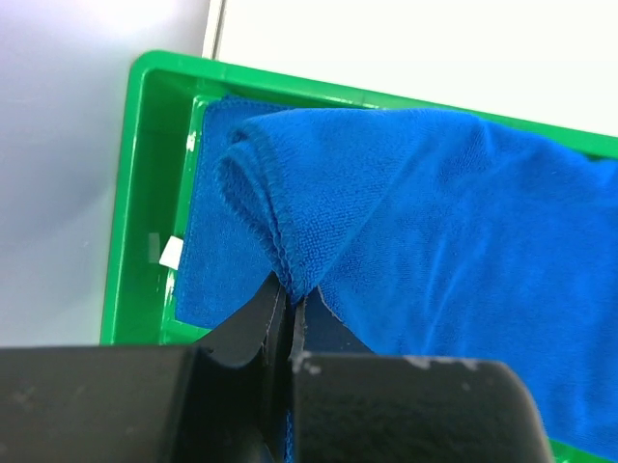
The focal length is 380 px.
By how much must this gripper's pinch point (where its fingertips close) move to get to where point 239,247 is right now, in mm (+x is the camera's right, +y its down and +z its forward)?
(-40, -9, 105)

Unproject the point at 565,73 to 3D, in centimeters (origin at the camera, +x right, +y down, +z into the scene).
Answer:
(17.5, -11.0, 25.4)

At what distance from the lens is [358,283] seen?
19.8cm

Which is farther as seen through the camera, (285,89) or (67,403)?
(285,89)

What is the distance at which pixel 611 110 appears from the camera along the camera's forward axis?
0.252 meters

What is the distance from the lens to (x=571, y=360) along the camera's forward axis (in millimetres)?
224

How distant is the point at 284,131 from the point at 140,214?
18.1 cm

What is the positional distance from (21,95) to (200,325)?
0.553 feet

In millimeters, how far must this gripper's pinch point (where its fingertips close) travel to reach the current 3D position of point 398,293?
85

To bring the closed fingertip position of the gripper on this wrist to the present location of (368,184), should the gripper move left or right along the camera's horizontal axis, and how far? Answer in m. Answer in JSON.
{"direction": "right", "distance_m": 0.028}

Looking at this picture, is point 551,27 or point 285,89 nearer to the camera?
point 285,89

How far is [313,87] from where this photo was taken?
0.722 ft

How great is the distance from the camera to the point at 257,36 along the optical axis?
0.928 ft

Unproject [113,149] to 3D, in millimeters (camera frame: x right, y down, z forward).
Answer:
(-130, -58, 252)

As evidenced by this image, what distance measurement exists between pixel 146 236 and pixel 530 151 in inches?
10.13

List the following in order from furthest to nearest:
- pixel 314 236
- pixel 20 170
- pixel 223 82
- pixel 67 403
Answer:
pixel 223 82, pixel 20 170, pixel 314 236, pixel 67 403

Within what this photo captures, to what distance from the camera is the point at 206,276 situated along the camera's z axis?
0.857 feet

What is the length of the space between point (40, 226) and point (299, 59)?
204mm

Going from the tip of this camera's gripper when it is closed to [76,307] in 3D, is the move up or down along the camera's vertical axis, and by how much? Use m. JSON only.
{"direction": "down", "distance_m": 0.032}

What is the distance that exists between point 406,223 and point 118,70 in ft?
0.655

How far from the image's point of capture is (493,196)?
216mm

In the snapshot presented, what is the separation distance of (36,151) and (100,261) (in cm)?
9.5

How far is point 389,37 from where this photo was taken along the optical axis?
267 millimetres

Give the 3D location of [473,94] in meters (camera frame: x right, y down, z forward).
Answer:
(0.116, -0.099, 0.263)

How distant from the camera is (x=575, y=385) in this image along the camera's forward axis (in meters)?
0.223

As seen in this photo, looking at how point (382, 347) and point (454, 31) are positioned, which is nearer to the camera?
point (382, 347)

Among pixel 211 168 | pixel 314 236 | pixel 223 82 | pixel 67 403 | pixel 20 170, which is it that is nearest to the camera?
pixel 67 403
